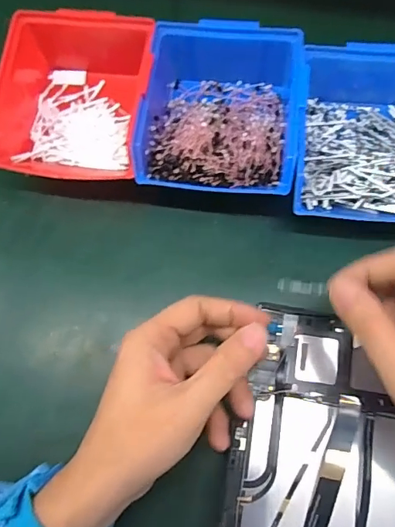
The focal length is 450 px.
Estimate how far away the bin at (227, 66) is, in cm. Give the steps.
Edges: (218, 21), (218, 192)
Physical size ≈ 14.3 cm
Size in pixels = 192 − 21 = 171 px
Distance = focal length × physical size / size in pixels = 450 × 14.3 / 171 = 37.6 cm
